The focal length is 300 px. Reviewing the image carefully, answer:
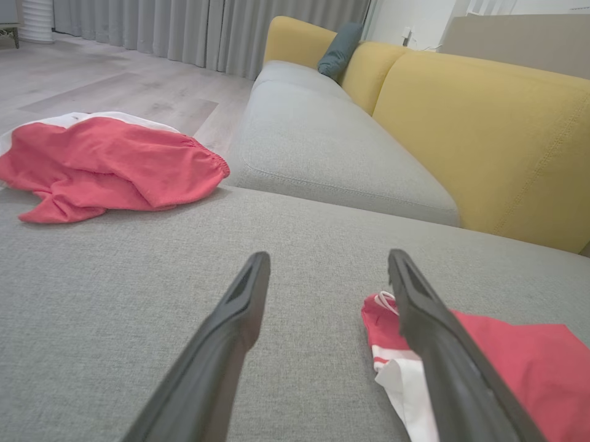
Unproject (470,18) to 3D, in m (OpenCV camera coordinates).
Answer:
(0.848, -0.992, 1.384)

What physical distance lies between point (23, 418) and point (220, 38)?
3812 mm

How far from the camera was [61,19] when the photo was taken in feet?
10.35

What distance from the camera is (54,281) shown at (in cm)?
23.7

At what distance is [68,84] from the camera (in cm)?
185.8

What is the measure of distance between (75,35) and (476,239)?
165.43 inches

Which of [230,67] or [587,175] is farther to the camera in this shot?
[230,67]

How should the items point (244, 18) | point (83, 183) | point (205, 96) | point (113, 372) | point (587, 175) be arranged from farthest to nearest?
1. point (244, 18)
2. point (205, 96)
3. point (587, 175)
4. point (83, 183)
5. point (113, 372)

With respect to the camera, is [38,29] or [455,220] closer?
[455,220]

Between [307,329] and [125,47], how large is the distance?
4010 mm

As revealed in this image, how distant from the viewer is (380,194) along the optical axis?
2.093 ft

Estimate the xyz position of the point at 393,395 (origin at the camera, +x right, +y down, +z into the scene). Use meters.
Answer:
(0.067, 0.120, 0.194)

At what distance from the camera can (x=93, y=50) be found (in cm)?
284.5

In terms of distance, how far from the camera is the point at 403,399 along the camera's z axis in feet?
0.58

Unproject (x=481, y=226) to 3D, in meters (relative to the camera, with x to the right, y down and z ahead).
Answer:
(0.452, 0.013, 0.684)

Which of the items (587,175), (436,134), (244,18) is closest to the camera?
(587,175)

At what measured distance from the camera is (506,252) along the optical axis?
0.44 m

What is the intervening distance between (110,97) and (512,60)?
2020 millimetres

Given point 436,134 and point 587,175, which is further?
point 436,134

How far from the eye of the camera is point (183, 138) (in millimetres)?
408

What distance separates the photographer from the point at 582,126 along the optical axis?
0.52 m

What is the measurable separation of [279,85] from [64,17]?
3.15 metres

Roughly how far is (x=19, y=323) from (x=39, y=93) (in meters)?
1.95
